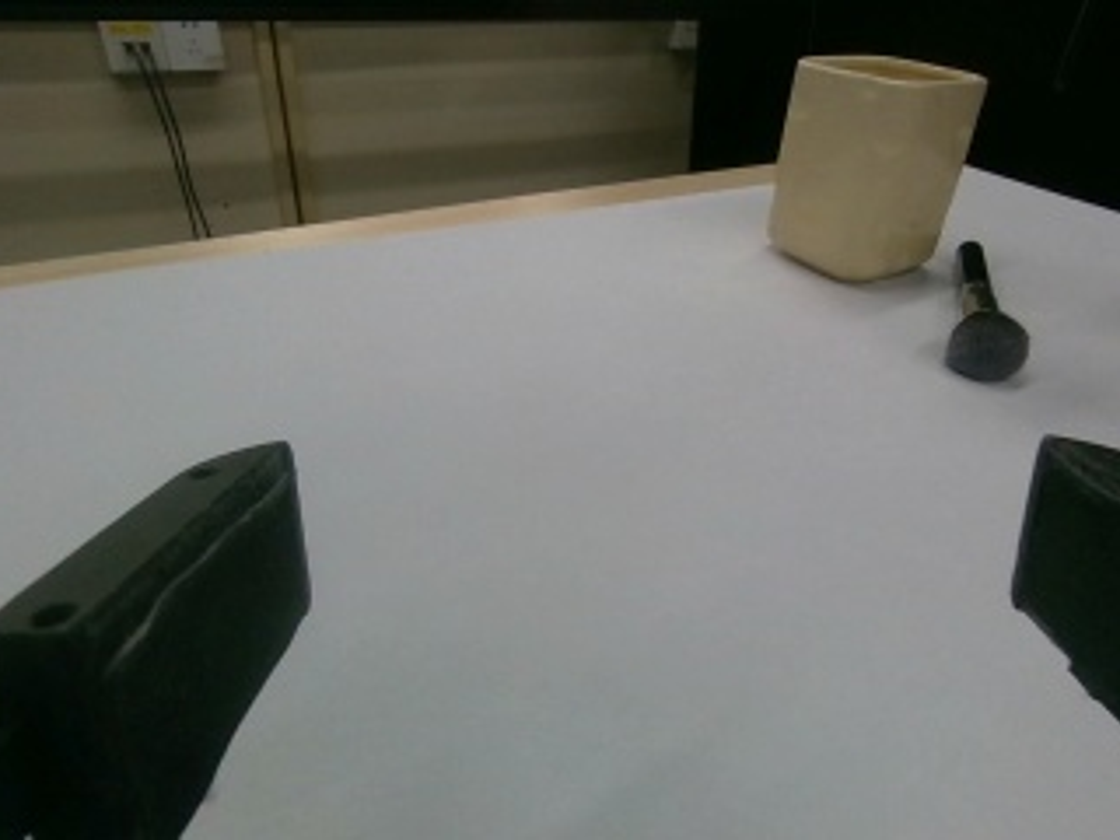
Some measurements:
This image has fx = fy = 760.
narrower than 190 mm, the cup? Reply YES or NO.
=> YES.
